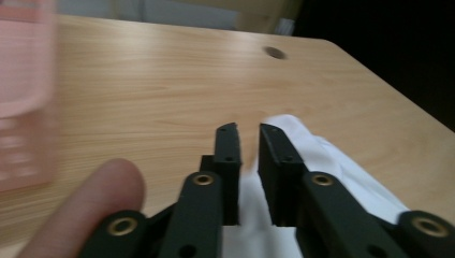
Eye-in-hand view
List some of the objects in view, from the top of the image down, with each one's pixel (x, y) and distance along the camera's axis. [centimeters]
- pink plastic basket: [28, 122]; 12.7 cm
- white cloth: [257, 237]; 18.9 cm

